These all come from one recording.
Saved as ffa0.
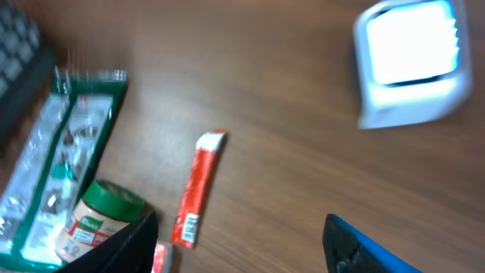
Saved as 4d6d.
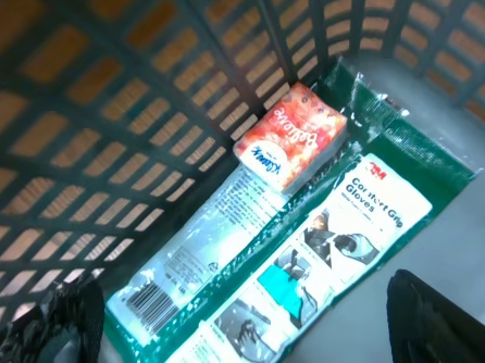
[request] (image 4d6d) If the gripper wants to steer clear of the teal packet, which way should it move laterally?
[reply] left
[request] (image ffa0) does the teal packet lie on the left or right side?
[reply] left
